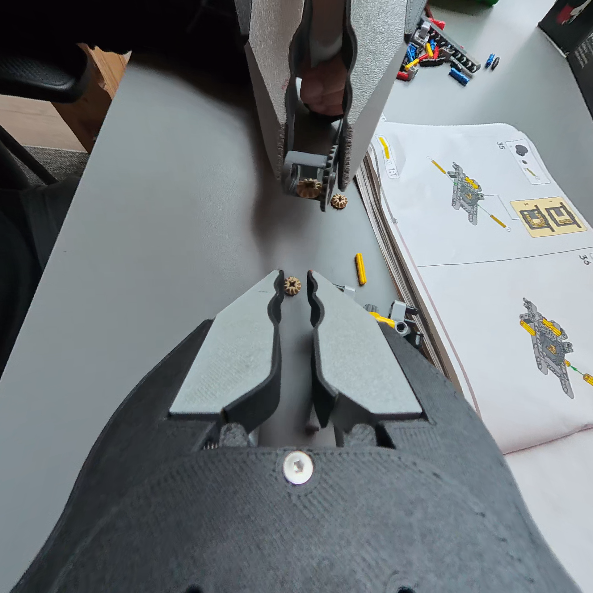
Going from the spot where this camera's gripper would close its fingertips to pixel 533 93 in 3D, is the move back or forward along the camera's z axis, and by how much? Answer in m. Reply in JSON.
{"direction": "forward", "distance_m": 0.136}

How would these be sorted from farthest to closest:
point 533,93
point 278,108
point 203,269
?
point 533,93, point 203,269, point 278,108

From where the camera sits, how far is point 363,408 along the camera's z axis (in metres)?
0.065

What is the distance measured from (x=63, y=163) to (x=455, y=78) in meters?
1.279

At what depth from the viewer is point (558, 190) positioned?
236 mm

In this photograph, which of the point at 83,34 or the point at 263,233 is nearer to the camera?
the point at 263,233

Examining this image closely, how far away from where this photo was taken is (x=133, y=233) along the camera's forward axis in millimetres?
167

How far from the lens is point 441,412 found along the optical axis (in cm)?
6.4

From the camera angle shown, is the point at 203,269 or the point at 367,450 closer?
the point at 367,450

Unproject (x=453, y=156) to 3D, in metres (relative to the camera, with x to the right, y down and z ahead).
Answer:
(0.147, -0.131, 0.233)

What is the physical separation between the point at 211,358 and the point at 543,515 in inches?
7.97

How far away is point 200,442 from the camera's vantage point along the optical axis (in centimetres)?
5.7

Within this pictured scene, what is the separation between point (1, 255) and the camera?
21.3 cm

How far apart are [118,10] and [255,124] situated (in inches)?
5.31

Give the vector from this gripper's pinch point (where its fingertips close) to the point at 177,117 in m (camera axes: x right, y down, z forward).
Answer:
(-0.098, -0.134, 0.054)

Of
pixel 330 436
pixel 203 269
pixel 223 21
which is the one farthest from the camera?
pixel 223 21

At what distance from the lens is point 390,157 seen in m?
0.212

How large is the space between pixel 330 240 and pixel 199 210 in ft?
0.322

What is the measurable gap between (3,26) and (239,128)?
8.71 inches

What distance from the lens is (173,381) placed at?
71 millimetres

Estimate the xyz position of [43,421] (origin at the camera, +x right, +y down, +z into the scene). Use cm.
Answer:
(-12.8, 6.3, 12.6)

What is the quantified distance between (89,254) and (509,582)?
0.705 feet

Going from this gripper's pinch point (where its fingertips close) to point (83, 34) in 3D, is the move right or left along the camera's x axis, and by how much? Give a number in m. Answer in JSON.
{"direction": "left", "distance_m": 0.188}

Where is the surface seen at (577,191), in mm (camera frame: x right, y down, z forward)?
(270, -101, 240)

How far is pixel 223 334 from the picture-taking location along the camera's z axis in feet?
0.291

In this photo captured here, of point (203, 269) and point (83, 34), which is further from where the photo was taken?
point (83, 34)

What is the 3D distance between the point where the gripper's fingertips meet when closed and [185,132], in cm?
15.7
